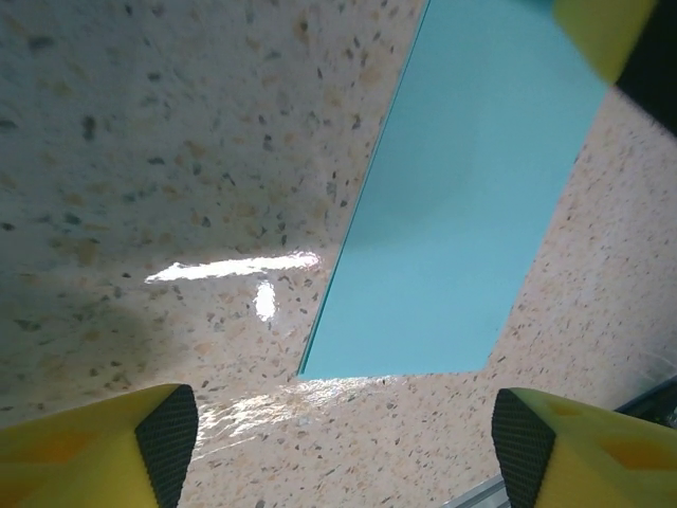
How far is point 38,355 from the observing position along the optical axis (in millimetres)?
85

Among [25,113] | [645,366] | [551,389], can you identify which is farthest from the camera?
[645,366]

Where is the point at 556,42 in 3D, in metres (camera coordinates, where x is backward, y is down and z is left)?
(-0.131, -0.068, -0.070)

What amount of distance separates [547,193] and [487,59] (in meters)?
0.067

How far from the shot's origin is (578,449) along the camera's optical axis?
2.47 inches

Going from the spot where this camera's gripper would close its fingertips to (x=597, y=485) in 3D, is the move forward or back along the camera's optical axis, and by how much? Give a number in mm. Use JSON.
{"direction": "back", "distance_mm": 37}

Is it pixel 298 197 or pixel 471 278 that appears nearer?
pixel 298 197

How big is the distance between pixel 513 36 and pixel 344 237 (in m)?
0.078

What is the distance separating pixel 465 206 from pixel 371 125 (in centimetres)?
5.0

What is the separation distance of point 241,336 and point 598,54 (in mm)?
109

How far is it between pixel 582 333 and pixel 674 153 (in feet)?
0.351

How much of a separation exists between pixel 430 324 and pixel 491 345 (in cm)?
5.0

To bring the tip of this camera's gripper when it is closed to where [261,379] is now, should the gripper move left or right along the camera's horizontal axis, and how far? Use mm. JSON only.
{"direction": "left", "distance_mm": 24}

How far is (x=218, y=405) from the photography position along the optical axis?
0.382 feet

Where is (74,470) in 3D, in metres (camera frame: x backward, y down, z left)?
(-0.058, 0.031, 0.037)

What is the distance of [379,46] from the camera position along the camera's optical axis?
0.099m

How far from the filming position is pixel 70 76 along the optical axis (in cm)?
7.0

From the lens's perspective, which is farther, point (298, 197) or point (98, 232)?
point (298, 197)

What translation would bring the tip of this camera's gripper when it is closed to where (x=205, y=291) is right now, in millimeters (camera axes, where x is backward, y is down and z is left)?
(-7, -25, 34)

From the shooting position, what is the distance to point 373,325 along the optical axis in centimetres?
13.8

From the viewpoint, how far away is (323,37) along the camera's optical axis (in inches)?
3.58

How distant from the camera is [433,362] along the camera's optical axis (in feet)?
0.545

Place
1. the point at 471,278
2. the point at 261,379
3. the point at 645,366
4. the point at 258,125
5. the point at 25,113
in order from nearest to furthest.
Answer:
the point at 25,113, the point at 258,125, the point at 261,379, the point at 471,278, the point at 645,366

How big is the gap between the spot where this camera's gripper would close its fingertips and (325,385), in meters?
0.046

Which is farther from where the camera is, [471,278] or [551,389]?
[551,389]

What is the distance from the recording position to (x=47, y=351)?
0.086 m

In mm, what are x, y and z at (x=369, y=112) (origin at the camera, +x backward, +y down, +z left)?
(-105, -36, -8)
